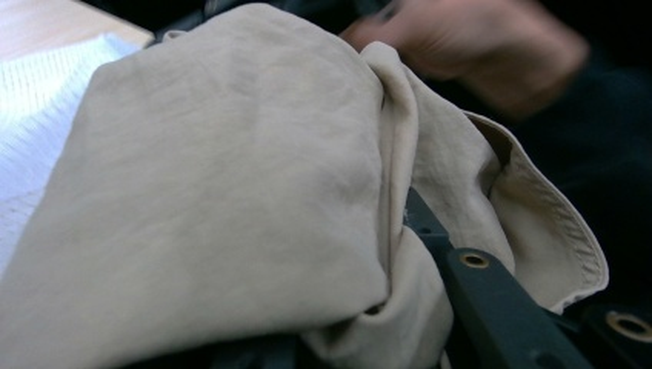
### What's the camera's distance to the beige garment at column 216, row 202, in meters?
About 0.066 meters

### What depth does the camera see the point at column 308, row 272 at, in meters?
About 0.062 meters

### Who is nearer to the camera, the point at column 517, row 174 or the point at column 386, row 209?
The point at column 386, row 209

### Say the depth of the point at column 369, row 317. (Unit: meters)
About 0.062 meters

